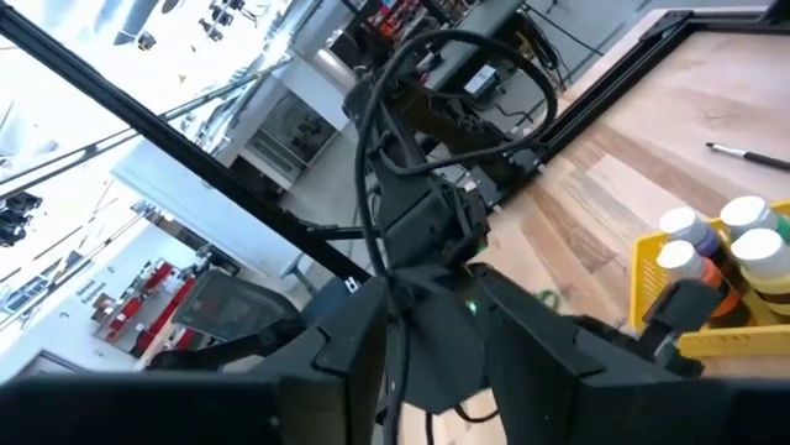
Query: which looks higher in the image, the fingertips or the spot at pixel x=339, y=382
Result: the fingertips
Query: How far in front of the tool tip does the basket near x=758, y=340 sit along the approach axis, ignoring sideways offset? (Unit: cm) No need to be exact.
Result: 15
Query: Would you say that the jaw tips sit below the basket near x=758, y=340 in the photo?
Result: no
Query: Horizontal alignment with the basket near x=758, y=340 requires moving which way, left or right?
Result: right
